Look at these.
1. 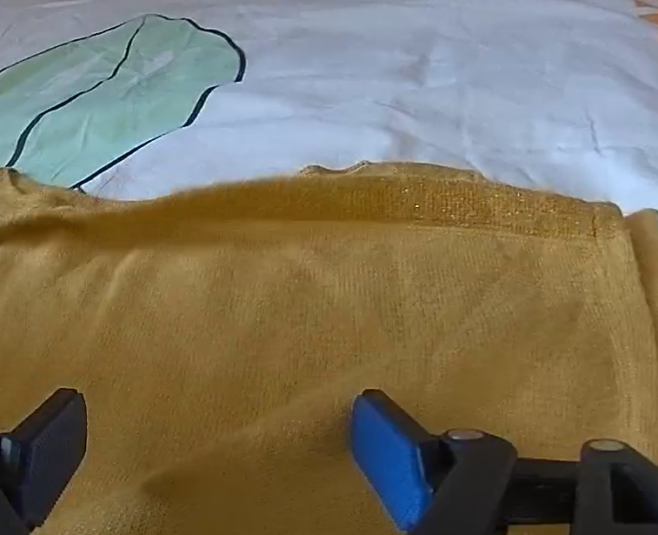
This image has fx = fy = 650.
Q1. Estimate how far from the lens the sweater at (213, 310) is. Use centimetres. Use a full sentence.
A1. The picture puts the sweater at (213, 310) at a depth of 22.1 cm.

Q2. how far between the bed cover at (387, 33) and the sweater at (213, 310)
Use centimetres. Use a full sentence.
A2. The actual distance between the bed cover at (387, 33) and the sweater at (213, 310) is close to 26.8 cm.

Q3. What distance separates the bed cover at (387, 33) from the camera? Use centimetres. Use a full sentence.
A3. The depth of the bed cover at (387, 33) is 41.1 cm.

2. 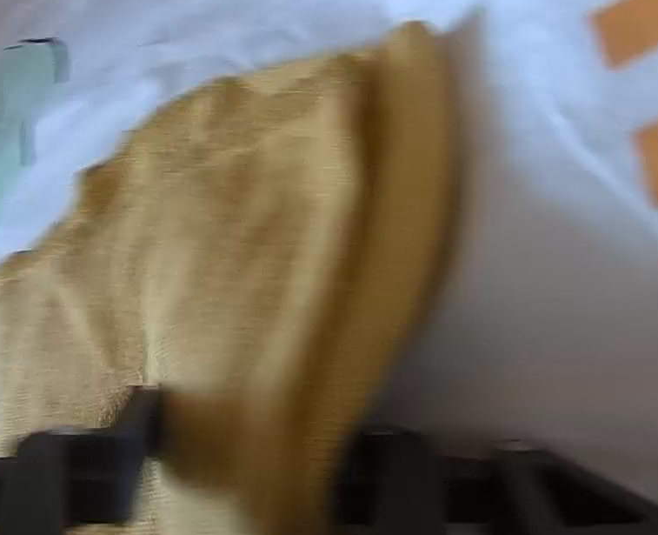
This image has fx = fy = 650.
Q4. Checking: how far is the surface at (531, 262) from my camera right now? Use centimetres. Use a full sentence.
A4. The range from the camera to the surface at (531, 262) is 12.6 cm.

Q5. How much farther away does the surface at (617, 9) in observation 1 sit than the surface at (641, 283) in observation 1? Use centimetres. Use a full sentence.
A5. Relative to the camera, the surface at (617, 9) in observation 1 is deeper than the surface at (641, 283) in observation 1 by 21.6 cm.

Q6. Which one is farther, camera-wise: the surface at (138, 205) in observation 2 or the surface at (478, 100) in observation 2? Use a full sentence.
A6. Of the surface at (138, 205) in observation 2 and the surface at (478, 100) in observation 2, the more distant from the viewpoint is the surface at (138, 205) in observation 2.

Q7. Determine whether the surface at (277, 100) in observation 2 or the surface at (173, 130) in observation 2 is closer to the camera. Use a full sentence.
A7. Weighing the surface at (277, 100) in observation 2 against the surface at (173, 130) in observation 2 for camera distance, the nearer is the surface at (277, 100) in observation 2.

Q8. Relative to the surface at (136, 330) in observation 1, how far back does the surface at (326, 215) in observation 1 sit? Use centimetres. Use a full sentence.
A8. The range offset of the surface at (326, 215) in observation 1 beyond the surface at (136, 330) in observation 1 is 3.8 cm.

